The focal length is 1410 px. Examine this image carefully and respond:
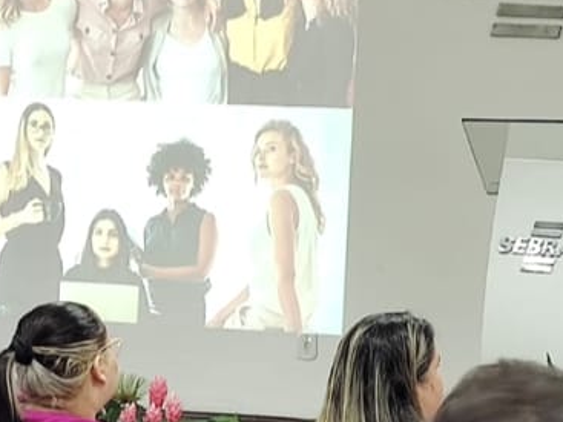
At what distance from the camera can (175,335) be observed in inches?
238

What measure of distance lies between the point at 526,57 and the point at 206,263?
62.8 inches

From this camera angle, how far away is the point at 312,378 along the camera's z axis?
5874 mm

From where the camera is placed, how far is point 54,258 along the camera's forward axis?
6.18 metres

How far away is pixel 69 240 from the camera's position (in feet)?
20.2

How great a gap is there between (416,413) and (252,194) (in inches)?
141

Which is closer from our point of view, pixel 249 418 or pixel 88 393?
pixel 88 393

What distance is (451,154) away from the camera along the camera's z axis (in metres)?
5.73

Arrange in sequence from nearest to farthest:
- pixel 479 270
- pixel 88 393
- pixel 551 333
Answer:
1. pixel 88 393
2. pixel 551 333
3. pixel 479 270

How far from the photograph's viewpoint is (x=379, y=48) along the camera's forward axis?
5.80 m

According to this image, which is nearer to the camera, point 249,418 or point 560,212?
point 560,212

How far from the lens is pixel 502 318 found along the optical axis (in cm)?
368

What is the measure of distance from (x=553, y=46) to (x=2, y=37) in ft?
7.71

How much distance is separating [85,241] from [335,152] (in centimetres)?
115

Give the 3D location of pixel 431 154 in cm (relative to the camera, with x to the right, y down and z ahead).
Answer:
(62, -23, 576)

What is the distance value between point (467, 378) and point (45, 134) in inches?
191

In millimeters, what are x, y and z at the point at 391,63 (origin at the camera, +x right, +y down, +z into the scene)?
(453, -605, 5790)

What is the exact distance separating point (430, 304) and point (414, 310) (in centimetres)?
7

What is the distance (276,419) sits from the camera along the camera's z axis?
589cm

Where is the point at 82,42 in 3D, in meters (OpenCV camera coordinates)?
(-0.84, -0.71, 6.12)

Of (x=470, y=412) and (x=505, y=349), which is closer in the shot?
(x=470, y=412)

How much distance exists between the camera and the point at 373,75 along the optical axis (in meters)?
5.82

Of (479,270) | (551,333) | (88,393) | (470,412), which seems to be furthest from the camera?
(479,270)
